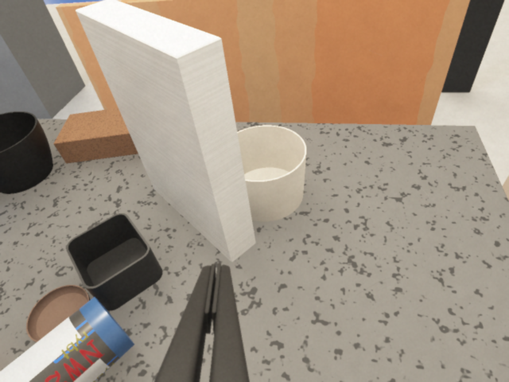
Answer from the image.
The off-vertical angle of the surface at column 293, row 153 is 3°.
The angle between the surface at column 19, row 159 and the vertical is 6°.
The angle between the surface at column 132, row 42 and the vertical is 1°.
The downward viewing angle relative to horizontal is 45°.
